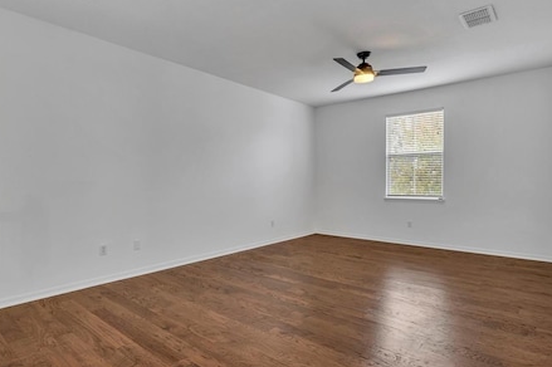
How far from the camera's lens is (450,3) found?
3064mm

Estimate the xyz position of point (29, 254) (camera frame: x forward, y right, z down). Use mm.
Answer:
(2905, -2336, 675)

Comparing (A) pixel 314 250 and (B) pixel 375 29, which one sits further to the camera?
(A) pixel 314 250

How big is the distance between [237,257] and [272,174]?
5.77ft

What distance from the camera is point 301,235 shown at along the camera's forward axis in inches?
267

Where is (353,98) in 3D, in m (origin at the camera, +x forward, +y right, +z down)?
(6.45, 1.38, -1.56)

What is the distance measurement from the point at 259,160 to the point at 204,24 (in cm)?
283

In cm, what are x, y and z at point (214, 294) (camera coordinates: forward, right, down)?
(331, -63, 111)

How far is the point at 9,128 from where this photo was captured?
2.78 metres

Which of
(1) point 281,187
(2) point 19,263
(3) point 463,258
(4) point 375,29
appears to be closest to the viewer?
(2) point 19,263

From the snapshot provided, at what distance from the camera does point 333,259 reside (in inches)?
193

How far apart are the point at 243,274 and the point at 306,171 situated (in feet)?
11.0

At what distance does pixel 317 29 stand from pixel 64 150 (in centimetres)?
282

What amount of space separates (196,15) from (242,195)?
2934 mm

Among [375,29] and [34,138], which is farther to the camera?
[375,29]

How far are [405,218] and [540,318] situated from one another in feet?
10.5

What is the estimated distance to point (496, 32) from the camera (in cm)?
372

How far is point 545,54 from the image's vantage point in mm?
4507

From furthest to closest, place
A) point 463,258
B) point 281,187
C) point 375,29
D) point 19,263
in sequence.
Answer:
point 281,187, point 463,258, point 375,29, point 19,263

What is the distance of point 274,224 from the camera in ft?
20.1

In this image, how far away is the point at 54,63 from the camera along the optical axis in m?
3.10

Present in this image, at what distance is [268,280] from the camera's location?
12.6ft
